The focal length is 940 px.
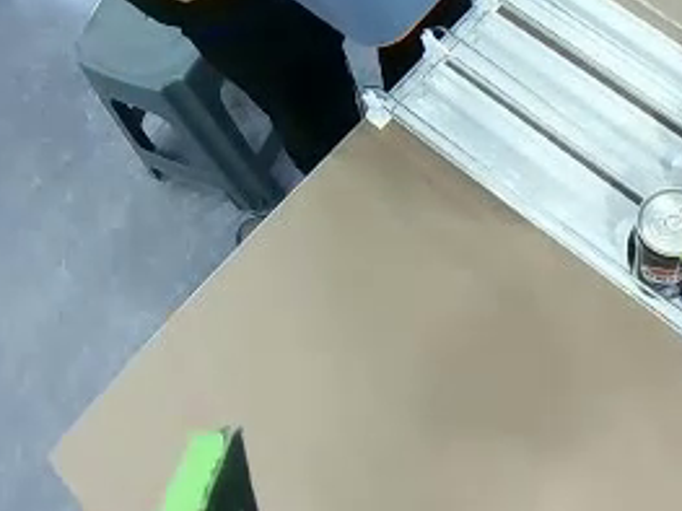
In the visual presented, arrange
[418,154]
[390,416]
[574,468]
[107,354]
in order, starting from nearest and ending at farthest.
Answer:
[574,468] → [390,416] → [418,154] → [107,354]

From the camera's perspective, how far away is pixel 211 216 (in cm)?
189.4

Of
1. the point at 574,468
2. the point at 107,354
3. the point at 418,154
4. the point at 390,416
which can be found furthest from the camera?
the point at 107,354

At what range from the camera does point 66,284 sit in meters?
1.92

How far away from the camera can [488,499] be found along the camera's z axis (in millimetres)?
711

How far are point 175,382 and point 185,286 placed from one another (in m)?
1.06

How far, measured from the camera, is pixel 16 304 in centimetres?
193.7

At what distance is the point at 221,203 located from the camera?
6.225ft

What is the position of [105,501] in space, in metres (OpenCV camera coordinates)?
(-0.213, 0.219, 0.796)

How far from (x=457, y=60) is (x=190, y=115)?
2.684 feet

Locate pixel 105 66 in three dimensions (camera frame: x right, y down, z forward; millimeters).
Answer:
(-411, -313, 1547)

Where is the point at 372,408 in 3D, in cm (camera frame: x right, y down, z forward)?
(2.3, 12.6, 76.0)

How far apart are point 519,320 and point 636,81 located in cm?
23.7

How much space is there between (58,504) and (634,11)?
146.3 cm

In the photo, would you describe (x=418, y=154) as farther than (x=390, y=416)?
Yes

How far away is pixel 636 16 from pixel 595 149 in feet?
0.47

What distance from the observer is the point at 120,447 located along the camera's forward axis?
31.81 inches

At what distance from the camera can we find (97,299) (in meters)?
1.89

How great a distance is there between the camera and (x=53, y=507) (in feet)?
5.79

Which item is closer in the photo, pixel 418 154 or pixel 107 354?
pixel 418 154

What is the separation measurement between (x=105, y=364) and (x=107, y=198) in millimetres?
363

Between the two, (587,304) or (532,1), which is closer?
(587,304)

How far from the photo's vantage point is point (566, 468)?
70.1 cm
